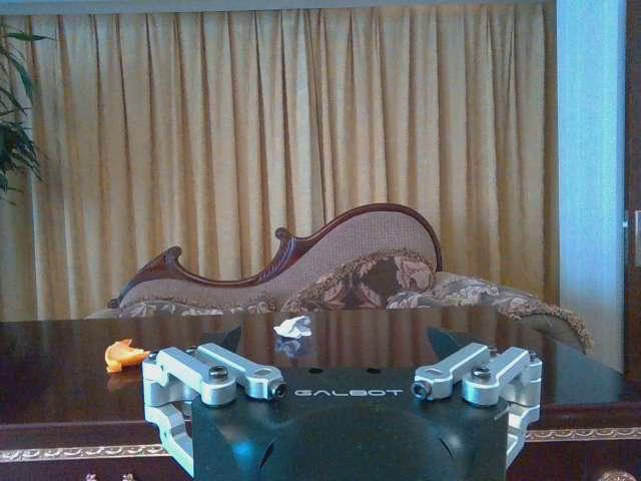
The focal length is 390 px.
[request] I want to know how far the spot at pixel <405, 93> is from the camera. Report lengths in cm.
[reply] Depth: 252.4 cm.
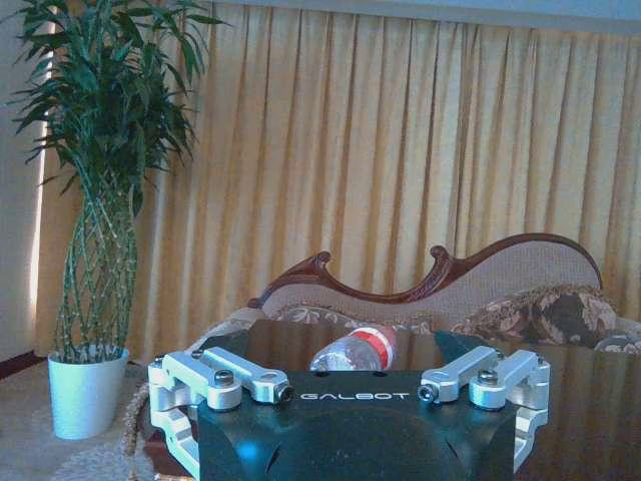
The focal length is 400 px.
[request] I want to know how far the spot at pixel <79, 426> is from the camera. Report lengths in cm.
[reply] Depth: 169.7 cm.
